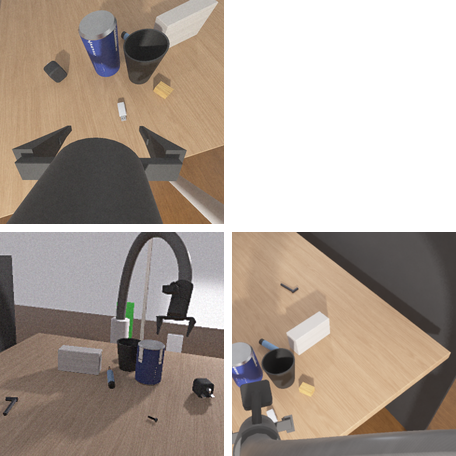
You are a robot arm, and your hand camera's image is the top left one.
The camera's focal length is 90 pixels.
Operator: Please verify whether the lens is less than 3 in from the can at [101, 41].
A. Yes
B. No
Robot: B.
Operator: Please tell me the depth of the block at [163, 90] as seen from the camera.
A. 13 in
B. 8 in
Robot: B.
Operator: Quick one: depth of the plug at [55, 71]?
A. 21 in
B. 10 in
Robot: B.
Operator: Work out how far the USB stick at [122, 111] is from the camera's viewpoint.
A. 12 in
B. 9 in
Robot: B.
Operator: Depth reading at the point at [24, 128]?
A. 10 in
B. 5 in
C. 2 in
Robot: A.
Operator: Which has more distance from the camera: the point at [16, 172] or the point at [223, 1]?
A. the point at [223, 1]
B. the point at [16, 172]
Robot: A.
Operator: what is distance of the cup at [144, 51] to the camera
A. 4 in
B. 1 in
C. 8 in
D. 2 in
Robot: C.
